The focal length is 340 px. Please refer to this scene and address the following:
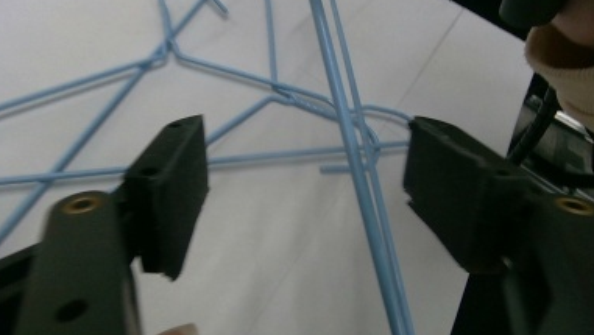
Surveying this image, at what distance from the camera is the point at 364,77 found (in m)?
0.32

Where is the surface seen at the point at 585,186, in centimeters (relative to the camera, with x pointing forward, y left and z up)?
(116.3, -96.5, -6.3)

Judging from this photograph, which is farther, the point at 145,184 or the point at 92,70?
the point at 92,70

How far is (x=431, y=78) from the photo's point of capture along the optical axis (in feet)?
1.13

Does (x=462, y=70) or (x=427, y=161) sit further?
(x=462, y=70)

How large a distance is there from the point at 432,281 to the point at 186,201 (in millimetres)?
199

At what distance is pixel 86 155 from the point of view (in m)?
0.21

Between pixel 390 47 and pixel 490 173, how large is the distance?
30.5cm

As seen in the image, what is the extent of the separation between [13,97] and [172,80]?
0.10m

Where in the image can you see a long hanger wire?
(364, 193)

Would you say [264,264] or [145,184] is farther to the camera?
[264,264]

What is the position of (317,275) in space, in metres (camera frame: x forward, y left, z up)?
(0.215, -0.013, -0.068)

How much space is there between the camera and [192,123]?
0.341ft

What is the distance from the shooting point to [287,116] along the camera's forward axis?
27.3cm

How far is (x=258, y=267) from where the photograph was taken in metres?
0.21

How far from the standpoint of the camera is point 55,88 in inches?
8.99

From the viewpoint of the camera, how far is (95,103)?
23.3 cm
